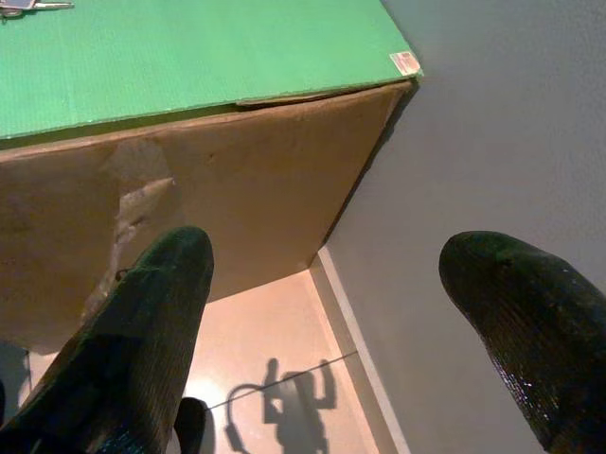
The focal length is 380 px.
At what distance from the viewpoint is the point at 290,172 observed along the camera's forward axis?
44.0cm

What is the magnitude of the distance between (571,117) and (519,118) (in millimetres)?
37

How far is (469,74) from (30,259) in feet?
1.46

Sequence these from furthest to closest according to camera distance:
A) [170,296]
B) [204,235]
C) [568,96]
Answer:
[568,96]
[204,235]
[170,296]

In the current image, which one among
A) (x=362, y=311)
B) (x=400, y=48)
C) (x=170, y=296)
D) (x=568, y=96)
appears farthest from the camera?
(x=362, y=311)

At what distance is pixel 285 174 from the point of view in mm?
440

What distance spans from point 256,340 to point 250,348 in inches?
0.72

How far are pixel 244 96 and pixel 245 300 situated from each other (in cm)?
51.7

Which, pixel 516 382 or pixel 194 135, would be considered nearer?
pixel 516 382

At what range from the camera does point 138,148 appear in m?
0.30

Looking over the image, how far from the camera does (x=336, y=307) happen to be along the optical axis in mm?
711

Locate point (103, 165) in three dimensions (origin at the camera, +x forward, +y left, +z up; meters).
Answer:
(0.304, 0.156, 0.042)

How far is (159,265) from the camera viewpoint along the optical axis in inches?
2.94

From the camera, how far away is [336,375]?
28.21 inches

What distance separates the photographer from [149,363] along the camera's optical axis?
0.06 m

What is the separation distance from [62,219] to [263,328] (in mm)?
457

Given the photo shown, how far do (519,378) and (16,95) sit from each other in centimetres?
32.2

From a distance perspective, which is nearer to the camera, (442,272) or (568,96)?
(442,272)

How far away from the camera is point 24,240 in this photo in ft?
1.16

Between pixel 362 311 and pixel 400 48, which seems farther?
pixel 362 311

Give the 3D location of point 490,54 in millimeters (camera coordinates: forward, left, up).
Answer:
(286, -142, 123)

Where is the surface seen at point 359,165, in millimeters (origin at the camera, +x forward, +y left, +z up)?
(494, -76, 68)

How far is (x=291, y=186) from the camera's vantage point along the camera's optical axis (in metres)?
0.47
